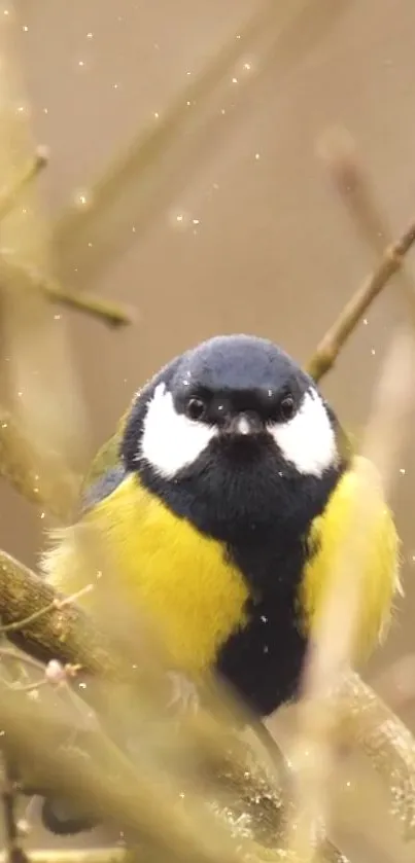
Would the great tit bird at (232, 517) make it through a 2.2 inches-wide passage? Return a boolean. Answer: False
What's the depth to the great tit bird at (232, 517)? Answer: From the viewpoint of this photo, the great tit bird at (232, 517) is 17.5 inches away.
